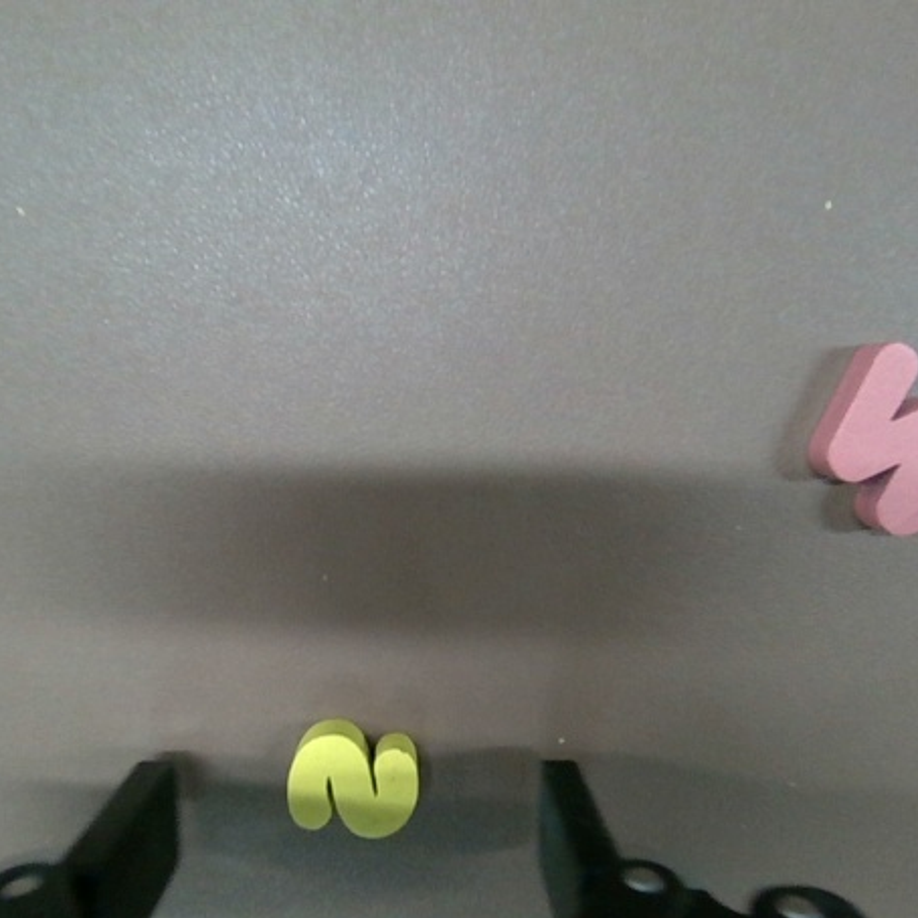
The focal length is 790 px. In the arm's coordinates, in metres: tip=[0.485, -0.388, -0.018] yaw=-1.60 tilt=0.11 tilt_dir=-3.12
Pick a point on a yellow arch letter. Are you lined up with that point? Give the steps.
Yellow arch letter: pixel (330, 777)
Going straight down, the gripper lands at: (357, 790)
Offset right in the image ≈ -0.004 m
Offset up in the image ≈ 0.012 m
Image right, in the arm's axes = (cos(yaw), sin(yaw)) = (cos(-1.60), sin(-1.60)) = (-0.029, -1.000)
Image up, in the arm's axes = (-sin(yaw), cos(yaw)) = (1.000, -0.029)
Move = offset right × image right + offset up × image up = -0.004 × (-0.029, -1.000) + 0.012 × (1.000, -0.029) = (0.012, 0.004) m
Target = tip + move = (0.485, -0.388) + (0.012, 0.004) = (0.497, -0.384) m
Distance to move = √(0.012² + 0.004²) = 0.013 m
Lined up (within 0.02 m)? 0.013 < 0.02, so yes
